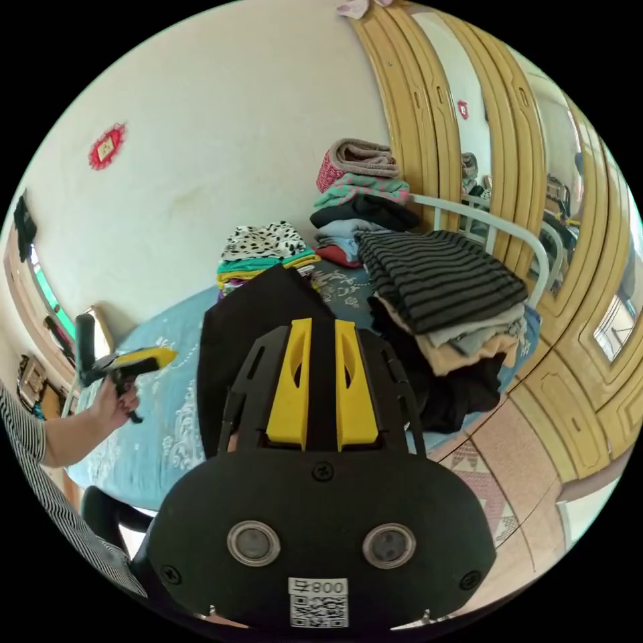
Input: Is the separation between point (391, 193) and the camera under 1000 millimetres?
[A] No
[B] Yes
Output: B
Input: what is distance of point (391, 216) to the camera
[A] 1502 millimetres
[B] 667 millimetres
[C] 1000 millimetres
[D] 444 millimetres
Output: B
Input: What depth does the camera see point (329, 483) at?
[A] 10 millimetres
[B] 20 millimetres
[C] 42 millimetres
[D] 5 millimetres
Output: C
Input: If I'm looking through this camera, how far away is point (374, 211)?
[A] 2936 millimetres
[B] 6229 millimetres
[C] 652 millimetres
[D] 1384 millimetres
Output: C
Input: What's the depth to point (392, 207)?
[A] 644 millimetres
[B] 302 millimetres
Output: A
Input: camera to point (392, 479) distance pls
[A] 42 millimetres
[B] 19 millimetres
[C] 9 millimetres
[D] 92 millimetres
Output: A
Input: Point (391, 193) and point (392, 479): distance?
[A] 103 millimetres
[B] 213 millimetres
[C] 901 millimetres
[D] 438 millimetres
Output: C
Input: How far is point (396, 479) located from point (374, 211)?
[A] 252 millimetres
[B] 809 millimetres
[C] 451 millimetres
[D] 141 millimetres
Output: B
